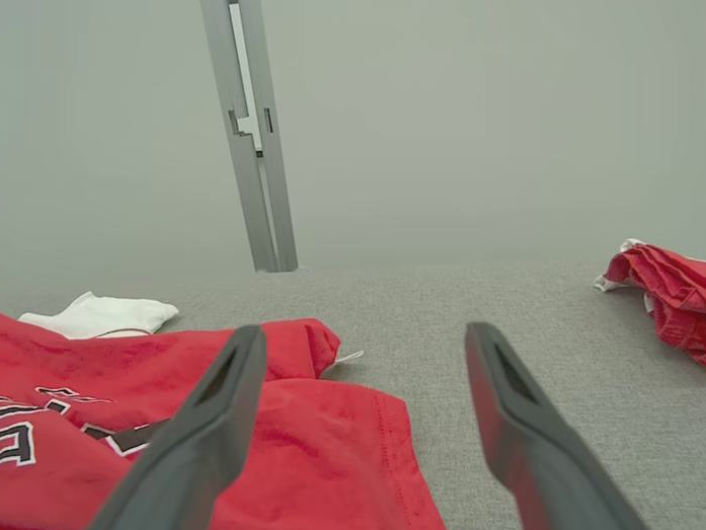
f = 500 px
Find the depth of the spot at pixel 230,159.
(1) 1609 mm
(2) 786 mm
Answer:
(2) 786 mm
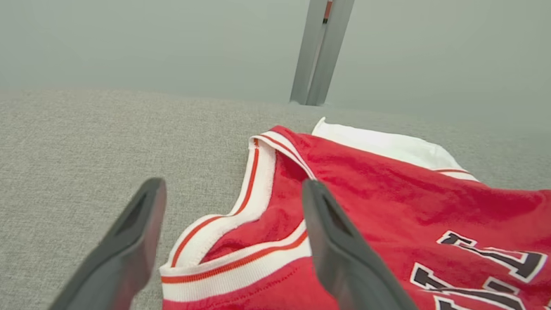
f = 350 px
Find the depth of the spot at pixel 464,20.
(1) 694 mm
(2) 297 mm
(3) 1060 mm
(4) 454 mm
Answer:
(1) 694 mm
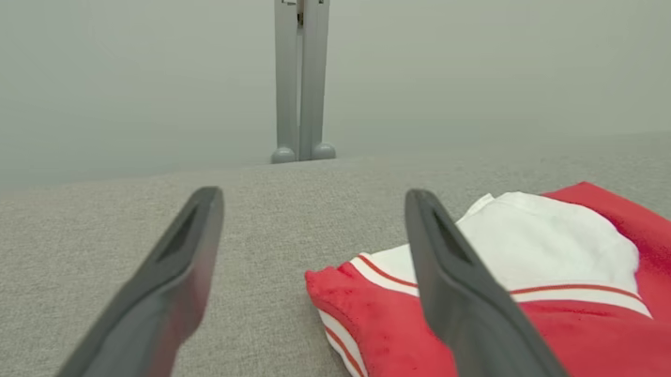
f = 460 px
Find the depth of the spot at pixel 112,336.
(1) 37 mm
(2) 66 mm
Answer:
(2) 66 mm
